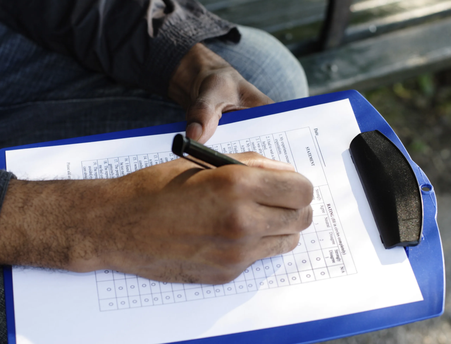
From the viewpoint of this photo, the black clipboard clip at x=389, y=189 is 528 millimeters away.
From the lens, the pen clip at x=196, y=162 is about 493 millimeters away.
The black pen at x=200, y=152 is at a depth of 471 millimeters.
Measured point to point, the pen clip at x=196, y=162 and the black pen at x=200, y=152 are 23 millimeters apart.
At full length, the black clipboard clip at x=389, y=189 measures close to 103 millimeters.
